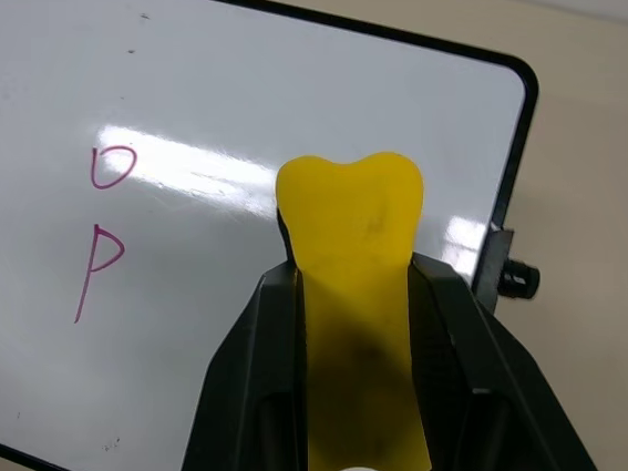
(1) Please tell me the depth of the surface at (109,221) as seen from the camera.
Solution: The depth is 173mm.
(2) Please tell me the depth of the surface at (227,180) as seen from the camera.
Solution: The depth is 170mm.
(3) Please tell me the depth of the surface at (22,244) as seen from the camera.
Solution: The depth is 176mm.
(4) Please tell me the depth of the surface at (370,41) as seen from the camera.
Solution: The depth is 171mm.
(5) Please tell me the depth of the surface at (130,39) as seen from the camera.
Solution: The depth is 177mm.
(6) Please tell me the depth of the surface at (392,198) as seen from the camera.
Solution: The depth is 95mm.
